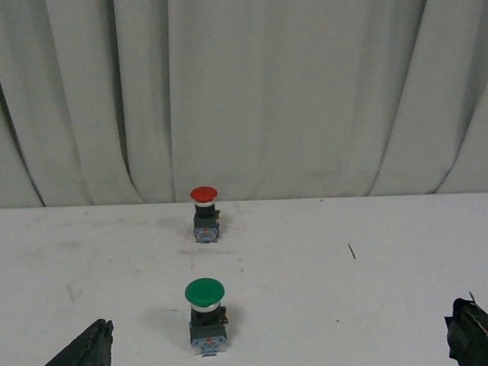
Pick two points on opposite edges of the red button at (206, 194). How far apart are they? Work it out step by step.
Actual size: about 3.7 cm
Endpoints: (190, 194), (216, 194)
Size in the image = 216 - 190 = 26 px
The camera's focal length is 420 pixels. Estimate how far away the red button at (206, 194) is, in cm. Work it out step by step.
Distance from the camera = focal length * actual size / size in the image = 420 * 3.7 / 26 = 59.8 cm
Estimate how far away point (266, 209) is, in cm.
68.6
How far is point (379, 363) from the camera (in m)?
0.42
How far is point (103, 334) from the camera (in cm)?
9.5
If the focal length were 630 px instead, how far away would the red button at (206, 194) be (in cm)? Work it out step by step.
Distance from the camera = focal length * actual size / size in the image = 630 * 3.7 / 26 = 89.7 cm
